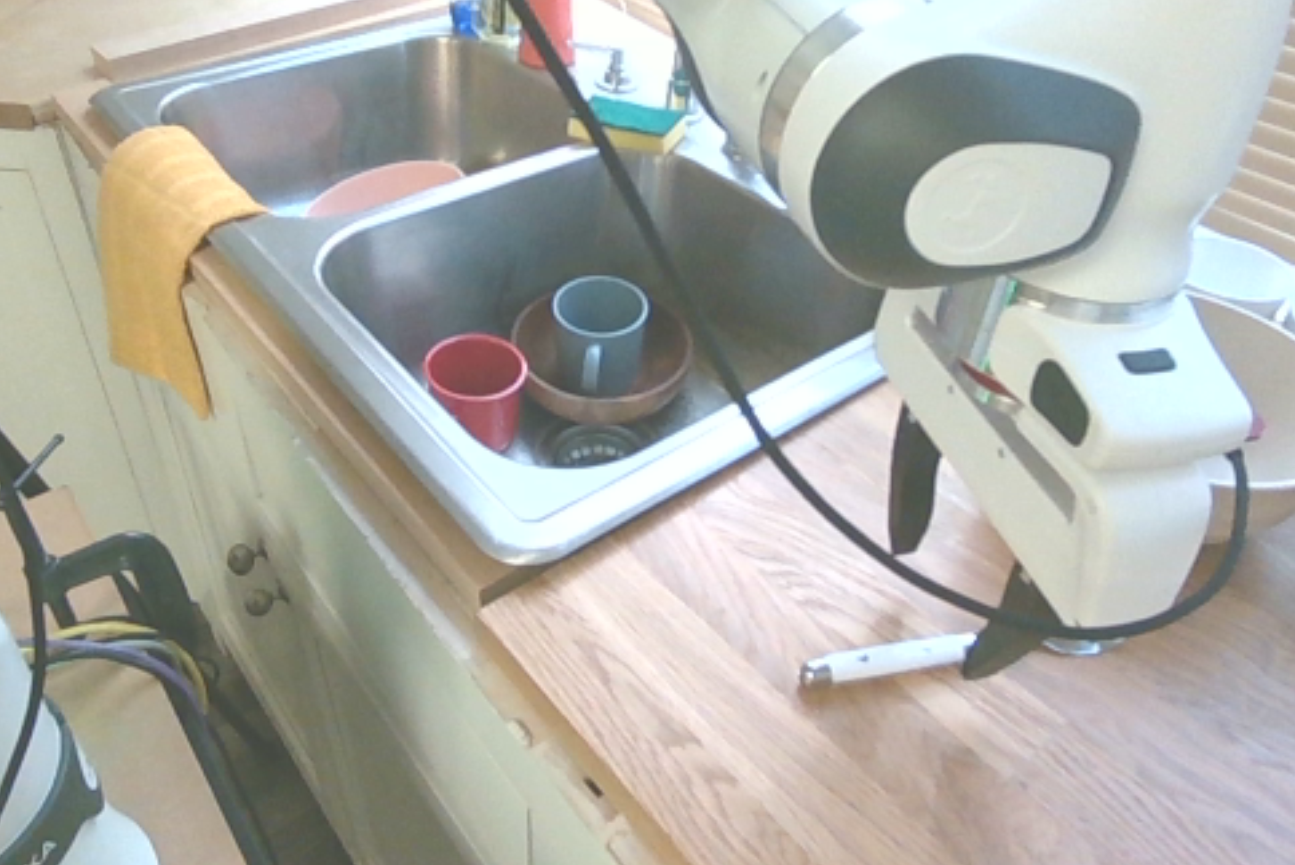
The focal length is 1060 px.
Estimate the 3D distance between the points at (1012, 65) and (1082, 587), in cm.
20.7
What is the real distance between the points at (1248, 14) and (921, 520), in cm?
30.9
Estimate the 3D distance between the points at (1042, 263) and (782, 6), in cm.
13.0
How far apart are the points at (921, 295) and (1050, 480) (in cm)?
11.5
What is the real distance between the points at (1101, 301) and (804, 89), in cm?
14.2
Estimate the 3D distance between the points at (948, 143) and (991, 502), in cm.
20.7
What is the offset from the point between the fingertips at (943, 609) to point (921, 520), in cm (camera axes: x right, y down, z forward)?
-0.4, -4.2, 2.0
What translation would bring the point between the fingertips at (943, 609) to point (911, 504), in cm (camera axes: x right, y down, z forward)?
-1.3, -5.2, 1.1
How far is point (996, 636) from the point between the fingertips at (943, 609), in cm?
6.6
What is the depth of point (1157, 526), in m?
0.38
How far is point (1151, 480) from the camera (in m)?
0.38
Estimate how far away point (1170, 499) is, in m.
0.38
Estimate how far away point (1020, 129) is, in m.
0.32
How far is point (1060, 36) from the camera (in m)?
0.33
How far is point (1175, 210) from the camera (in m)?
0.37
